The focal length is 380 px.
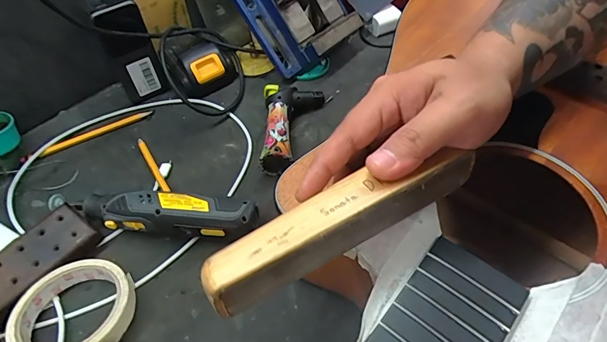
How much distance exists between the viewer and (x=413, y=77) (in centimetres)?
22.7

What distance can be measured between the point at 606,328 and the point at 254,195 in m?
0.308

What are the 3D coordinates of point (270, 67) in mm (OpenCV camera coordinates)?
(-47, -146, 546)

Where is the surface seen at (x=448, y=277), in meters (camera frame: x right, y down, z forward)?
(0.087, 0.064, 0.231)

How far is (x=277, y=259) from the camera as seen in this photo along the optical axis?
0.185 m

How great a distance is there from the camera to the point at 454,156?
224 millimetres

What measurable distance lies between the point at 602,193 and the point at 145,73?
1.626 ft

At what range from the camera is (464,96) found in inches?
8.40

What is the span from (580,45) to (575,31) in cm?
1.4

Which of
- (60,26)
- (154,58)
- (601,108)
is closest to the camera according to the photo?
(601,108)

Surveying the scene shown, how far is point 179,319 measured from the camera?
13.49 inches

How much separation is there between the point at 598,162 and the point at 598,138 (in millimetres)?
25

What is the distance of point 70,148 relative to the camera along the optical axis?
47.8cm

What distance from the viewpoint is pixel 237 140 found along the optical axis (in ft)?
1.540

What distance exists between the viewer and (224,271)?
18.0 centimetres

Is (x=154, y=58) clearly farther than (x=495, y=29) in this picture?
Yes

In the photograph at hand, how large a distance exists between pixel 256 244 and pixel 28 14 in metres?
0.374

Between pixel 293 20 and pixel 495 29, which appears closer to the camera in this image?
pixel 495 29

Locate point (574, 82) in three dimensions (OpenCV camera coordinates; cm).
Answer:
(22.3, -7.3, 31.7)

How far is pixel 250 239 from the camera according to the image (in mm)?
195

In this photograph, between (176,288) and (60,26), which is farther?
(60,26)

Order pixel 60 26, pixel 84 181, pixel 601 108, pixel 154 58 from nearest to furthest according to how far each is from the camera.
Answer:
pixel 601 108 → pixel 60 26 → pixel 84 181 → pixel 154 58

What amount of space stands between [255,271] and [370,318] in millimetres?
86
